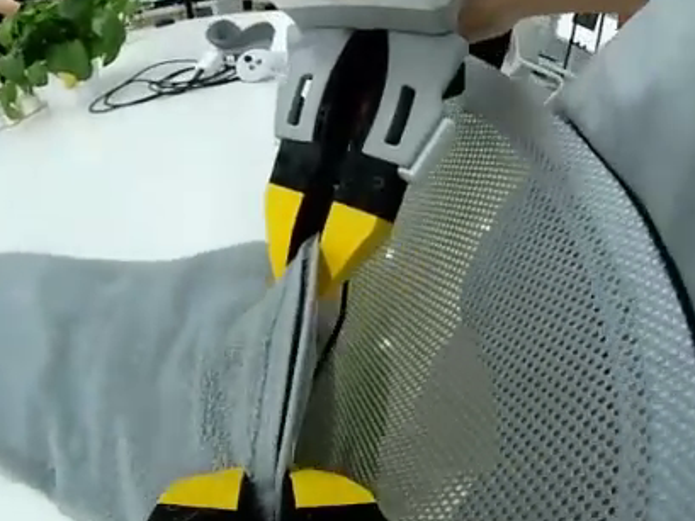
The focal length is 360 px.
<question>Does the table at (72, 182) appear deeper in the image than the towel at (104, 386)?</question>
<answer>Yes</answer>
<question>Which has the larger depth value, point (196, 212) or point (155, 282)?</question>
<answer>Point (196, 212)</answer>
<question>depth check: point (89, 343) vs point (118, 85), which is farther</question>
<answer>Point (118, 85)</answer>
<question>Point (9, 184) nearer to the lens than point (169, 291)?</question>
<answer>No</answer>
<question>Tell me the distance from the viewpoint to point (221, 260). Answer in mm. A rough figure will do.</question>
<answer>251 millimeters</answer>
